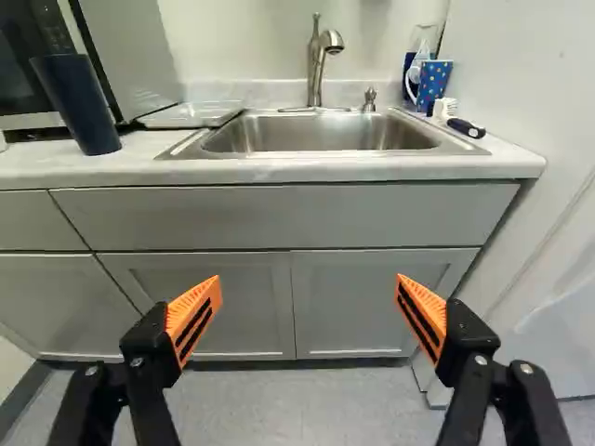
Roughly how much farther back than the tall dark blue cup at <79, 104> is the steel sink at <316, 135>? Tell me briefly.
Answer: Close to 15.8 inches.
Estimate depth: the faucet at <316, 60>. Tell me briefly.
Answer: Looks like 26.7 inches.
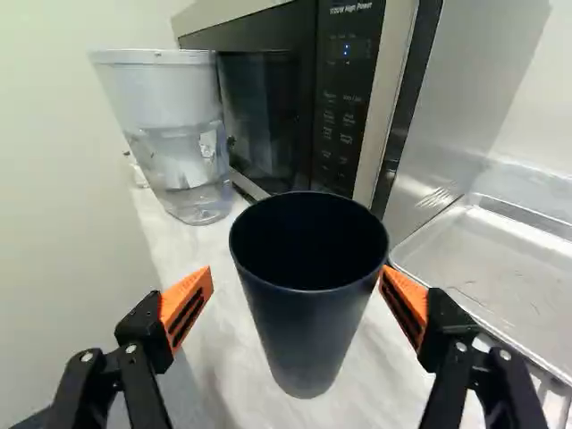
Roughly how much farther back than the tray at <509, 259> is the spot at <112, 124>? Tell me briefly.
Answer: Close to 9.5 inches.
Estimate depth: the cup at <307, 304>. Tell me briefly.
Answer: Looks like 3.6 inches.
